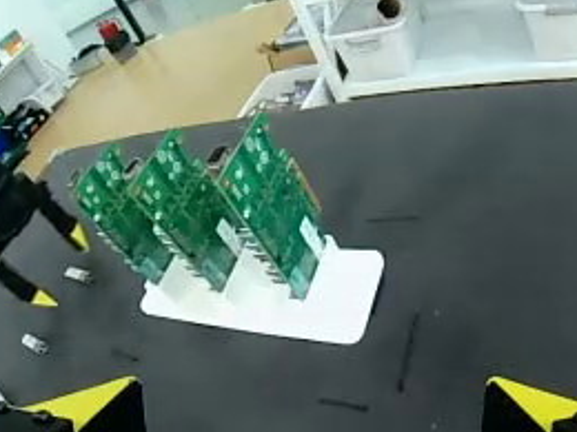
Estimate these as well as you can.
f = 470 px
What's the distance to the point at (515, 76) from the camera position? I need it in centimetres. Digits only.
137.5
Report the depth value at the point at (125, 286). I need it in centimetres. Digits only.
47.8
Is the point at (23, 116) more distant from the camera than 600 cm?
no
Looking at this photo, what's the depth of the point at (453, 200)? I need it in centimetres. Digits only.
36.2
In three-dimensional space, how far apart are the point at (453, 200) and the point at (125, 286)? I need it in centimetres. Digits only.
34.1
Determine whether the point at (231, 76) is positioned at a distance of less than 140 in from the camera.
yes
